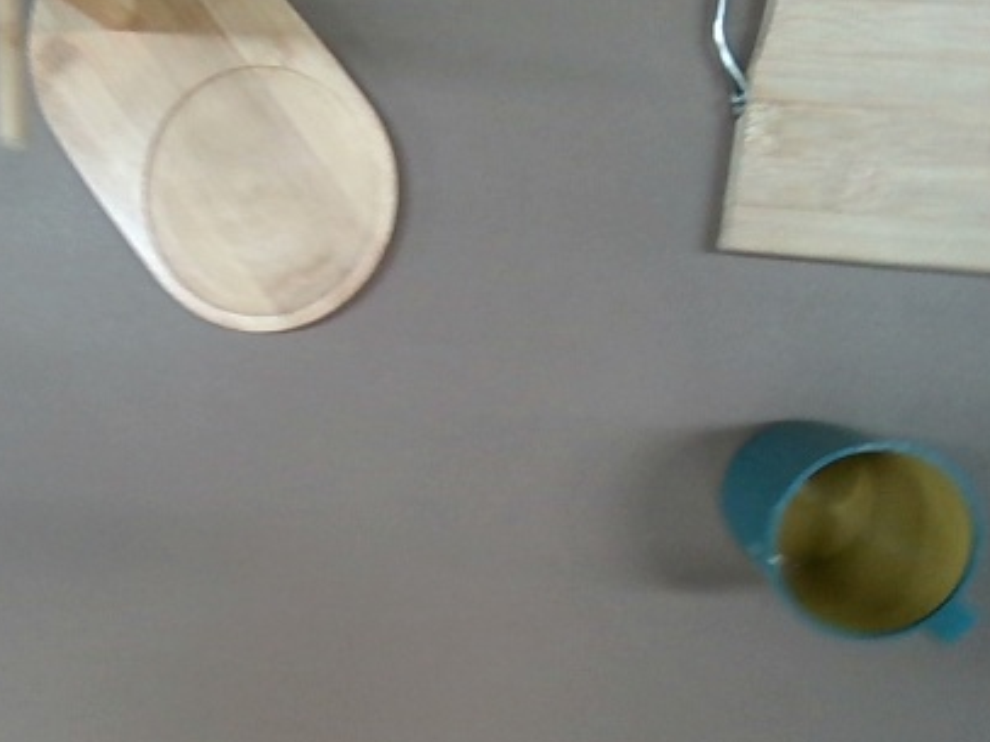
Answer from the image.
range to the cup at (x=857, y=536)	46 cm.
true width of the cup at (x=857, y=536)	11 cm.
